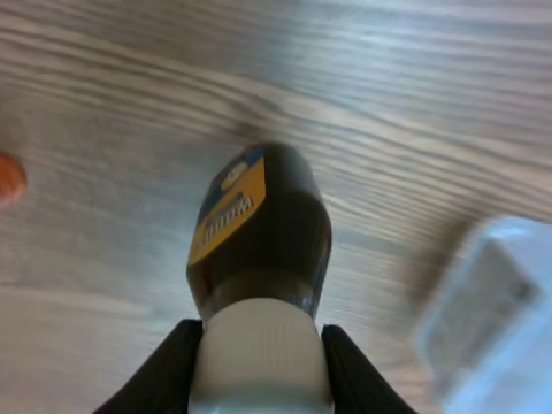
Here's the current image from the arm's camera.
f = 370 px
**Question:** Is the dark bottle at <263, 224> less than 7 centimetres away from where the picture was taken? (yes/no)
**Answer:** no

